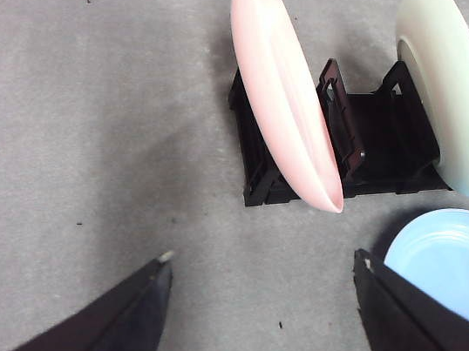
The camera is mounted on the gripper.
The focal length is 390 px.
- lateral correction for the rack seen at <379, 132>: right
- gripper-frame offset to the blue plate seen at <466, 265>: 19.4 centimeters to the right, 15.0 centimeters down and 22.1 centimeters forward
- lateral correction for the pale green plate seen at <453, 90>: right
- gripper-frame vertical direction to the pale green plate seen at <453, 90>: up
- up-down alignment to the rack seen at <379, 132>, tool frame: 4.1 centimeters down
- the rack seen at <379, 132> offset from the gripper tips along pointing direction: 30.2 centimeters
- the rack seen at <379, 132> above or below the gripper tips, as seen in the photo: above
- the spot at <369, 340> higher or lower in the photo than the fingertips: lower
